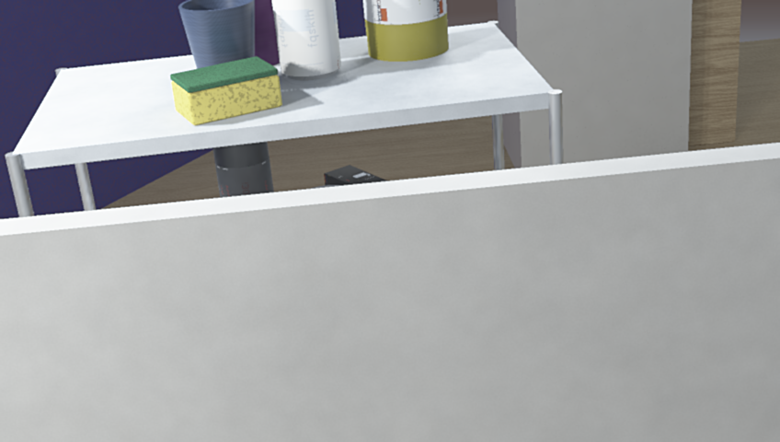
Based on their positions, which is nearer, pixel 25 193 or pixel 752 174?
pixel 752 174

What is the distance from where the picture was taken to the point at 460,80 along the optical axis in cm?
109.0

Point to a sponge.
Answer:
(226, 90)

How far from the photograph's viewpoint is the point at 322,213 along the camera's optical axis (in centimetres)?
53.1

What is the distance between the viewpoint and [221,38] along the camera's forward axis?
1.082 m

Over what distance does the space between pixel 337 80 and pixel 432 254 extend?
0.608 metres

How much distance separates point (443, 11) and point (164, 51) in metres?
3.511

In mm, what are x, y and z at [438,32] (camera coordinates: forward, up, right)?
(1172, 198, 51)

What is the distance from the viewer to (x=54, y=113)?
110.0cm

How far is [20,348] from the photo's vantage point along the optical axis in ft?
1.804

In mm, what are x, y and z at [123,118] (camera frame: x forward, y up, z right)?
(1067, 98, -255)

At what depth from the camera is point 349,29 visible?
566.1cm

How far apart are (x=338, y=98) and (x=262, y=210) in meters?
0.553

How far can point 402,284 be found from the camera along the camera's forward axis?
0.549 meters

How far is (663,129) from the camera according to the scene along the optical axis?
163.66 inches

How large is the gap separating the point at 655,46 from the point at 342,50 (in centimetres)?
300.5

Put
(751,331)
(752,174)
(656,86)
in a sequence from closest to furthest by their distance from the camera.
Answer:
(752,174) < (751,331) < (656,86)

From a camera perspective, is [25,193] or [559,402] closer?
[559,402]
